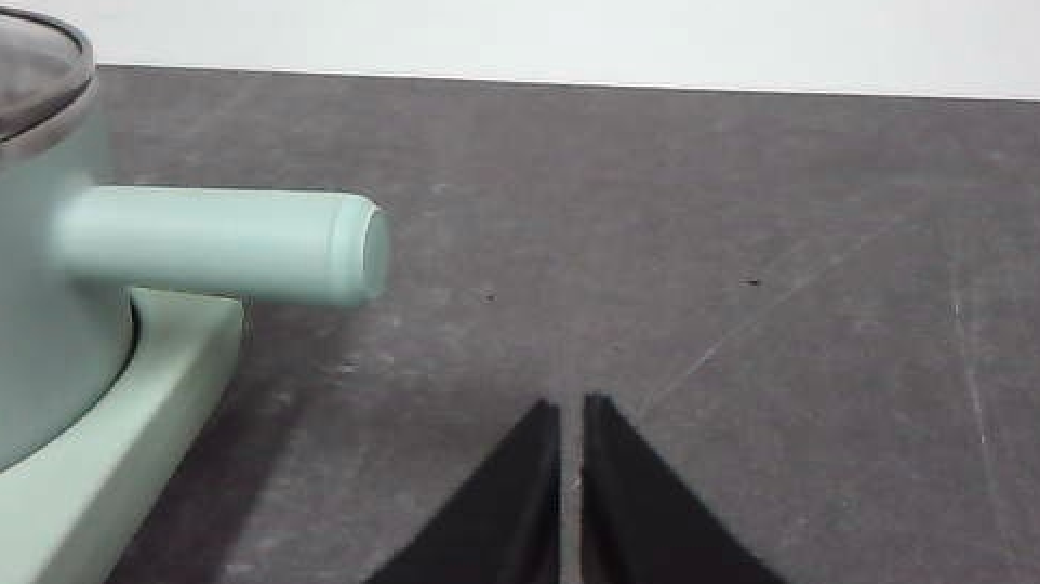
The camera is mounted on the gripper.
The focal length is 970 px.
Question: how big is the shiny handle at pixel (x=286, y=245) lengthwise
[cm] A rough figure will do. Tell me briefly.
Answer: Around 9 centimeters, longest side.

Question: Set the gripper width for the shiny handle at pixel (x=286, y=245): how wide is it, in cm? A rough figure will do. Tell me briefly.
Answer: 3 centimeters

Question: distance from camera to the shiny handle at pixel (x=286, y=245), in cm? A rough figure will do. Tell me briefly.
Answer: 25 centimeters.

